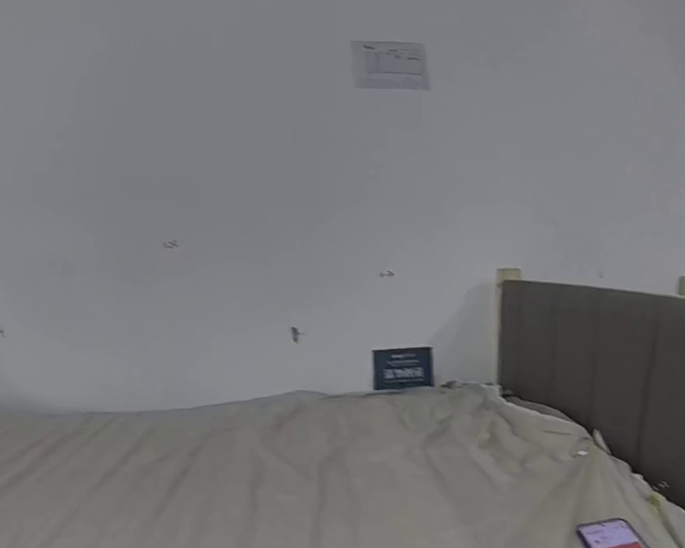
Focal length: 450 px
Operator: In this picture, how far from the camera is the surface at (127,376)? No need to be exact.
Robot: Around 119cm.
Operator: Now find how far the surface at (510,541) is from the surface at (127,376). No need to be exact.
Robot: Best guess: 112cm.
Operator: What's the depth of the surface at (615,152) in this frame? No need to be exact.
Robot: Around 136cm.
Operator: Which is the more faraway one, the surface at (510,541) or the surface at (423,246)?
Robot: It would be the surface at (423,246).
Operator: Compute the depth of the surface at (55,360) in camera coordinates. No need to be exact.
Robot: The camera is 116cm from the surface at (55,360).
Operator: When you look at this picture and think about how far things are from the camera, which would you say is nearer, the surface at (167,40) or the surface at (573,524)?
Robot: It's the surface at (573,524).
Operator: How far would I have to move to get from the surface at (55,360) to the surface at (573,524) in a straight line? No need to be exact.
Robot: That's roughly 139cm.
